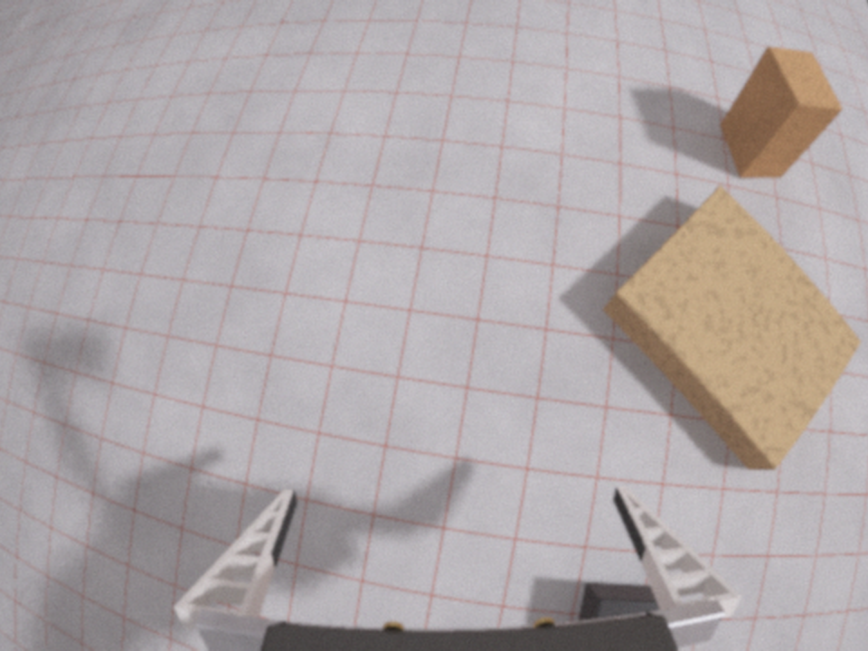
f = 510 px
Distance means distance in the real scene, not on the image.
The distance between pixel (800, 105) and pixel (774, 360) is 12.4 centimetres.
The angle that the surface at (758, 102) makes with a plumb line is 0 deg.
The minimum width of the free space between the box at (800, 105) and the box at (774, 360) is 3.7 centimetres.
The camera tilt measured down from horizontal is 75 deg.
